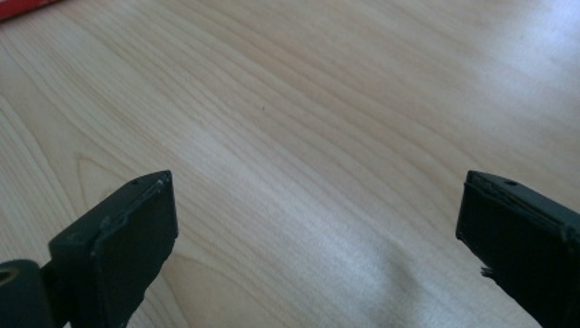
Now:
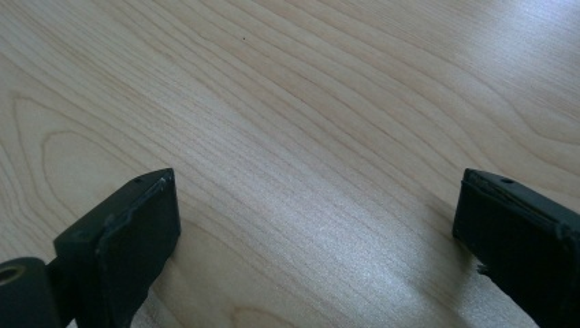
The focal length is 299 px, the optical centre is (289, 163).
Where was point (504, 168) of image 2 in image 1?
hidden
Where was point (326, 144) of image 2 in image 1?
[330, 206]
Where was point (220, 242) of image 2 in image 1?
[243, 289]
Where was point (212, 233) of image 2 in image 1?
[236, 281]
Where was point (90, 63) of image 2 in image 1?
[137, 128]
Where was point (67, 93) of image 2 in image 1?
[119, 155]
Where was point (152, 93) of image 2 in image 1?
[187, 157]
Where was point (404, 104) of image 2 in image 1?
[396, 171]
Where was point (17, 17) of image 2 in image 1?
[79, 86]
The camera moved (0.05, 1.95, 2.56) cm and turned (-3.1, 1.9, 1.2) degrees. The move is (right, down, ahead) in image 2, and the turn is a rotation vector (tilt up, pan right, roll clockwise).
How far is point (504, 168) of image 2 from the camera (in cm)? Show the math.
Match in image 1: hidden, so can't triangulate
Depth by eye ~ 10.8 cm
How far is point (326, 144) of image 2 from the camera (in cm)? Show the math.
Match in image 1: (330, 206)
Lens distortion: small
Corrected for the turn = (330, 206) rotated by (3.1, -1.9, -1.2) degrees = (320, 189)
Disparity in y = 189 - 144 = 45 px
Pixels from centre = 189 - 163 = 26 px
Depth = (focal length * move down - pixels from centre * move ahead) / disparity = (299 * 1.95 - 26 * 2.56) / 45 = (583.05 - 66.56) / 45 = 516.49 / 45 = 11.5 cm
